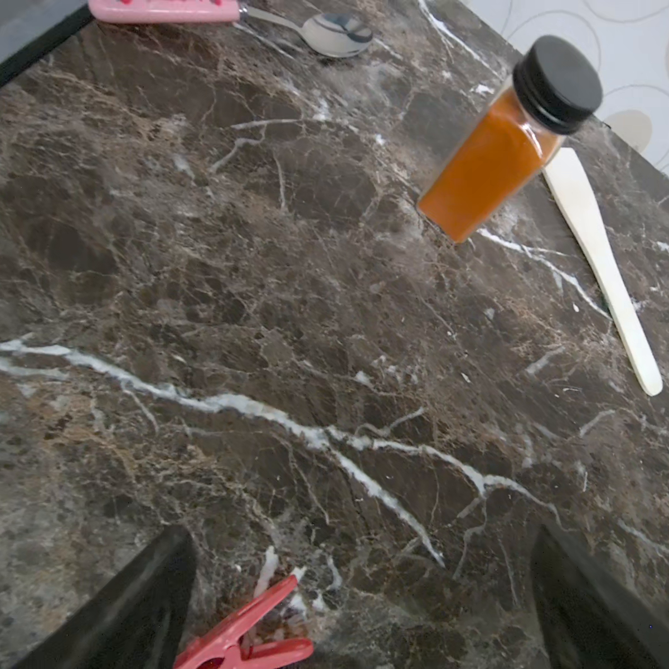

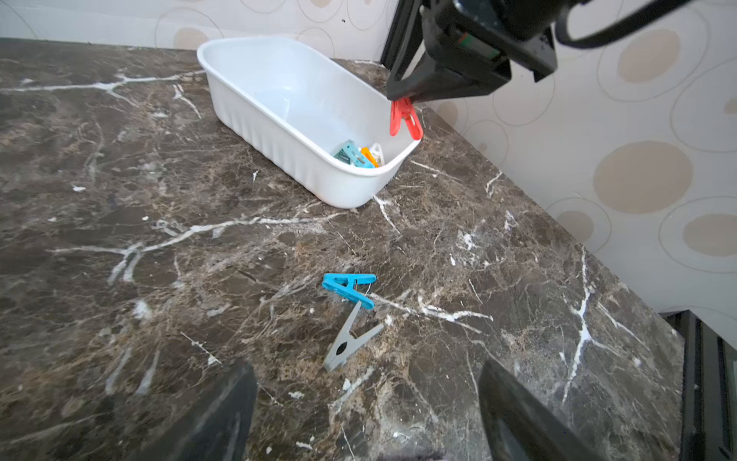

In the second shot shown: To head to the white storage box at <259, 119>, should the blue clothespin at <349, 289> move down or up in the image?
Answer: up
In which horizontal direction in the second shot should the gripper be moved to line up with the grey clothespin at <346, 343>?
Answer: left
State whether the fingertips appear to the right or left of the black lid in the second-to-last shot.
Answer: left
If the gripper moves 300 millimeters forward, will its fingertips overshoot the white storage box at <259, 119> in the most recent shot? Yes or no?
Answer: Yes
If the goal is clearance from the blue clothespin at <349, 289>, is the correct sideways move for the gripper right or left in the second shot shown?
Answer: right
